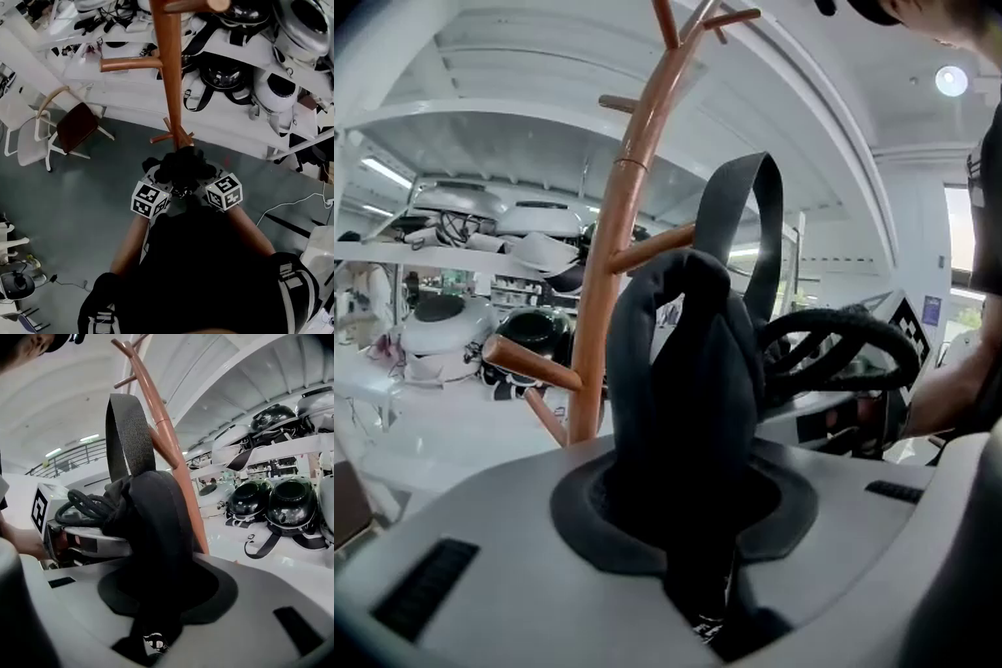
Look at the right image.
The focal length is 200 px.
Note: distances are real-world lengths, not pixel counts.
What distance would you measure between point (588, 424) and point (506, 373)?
0.64 m

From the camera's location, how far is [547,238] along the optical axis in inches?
15.49

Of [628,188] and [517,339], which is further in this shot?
[517,339]

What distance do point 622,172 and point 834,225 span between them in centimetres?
329.7

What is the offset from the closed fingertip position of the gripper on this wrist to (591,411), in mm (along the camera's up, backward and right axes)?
(-23, -74, -93)

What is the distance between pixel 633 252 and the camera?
0.15 metres

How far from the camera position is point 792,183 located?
158.2 cm

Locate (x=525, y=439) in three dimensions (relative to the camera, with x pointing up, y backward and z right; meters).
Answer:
(-0.307, -0.471, -0.421)

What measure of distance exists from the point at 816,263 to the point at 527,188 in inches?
180.65

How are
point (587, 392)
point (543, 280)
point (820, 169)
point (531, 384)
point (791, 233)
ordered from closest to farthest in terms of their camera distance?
1. point (587, 392)
2. point (543, 280)
3. point (531, 384)
4. point (791, 233)
5. point (820, 169)

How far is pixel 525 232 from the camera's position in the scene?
0.49 metres

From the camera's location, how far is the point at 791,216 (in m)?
2.24

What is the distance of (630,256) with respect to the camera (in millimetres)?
149

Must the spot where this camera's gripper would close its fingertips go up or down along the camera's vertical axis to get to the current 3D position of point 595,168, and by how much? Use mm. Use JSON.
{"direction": "up", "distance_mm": 730}

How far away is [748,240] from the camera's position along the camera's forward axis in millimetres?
1129

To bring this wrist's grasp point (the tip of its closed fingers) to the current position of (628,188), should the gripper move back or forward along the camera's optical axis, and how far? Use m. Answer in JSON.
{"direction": "forward", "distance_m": 0.035}

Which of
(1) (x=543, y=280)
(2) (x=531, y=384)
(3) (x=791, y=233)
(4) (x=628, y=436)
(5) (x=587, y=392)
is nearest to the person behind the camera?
(4) (x=628, y=436)

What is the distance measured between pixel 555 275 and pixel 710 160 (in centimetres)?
224.8

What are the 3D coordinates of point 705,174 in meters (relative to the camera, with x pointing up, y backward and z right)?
(0.569, -0.577, 0.123)

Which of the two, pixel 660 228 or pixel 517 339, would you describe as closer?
pixel 517 339

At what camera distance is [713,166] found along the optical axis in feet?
5.77

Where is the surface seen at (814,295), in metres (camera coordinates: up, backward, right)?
(0.779, -3.288, 2.911)

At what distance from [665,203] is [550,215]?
0.60 m

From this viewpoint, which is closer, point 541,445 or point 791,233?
point 541,445

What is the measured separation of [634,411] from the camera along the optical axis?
74 millimetres

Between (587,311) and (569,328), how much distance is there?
2.739 ft

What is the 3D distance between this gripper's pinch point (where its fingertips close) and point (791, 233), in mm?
1113
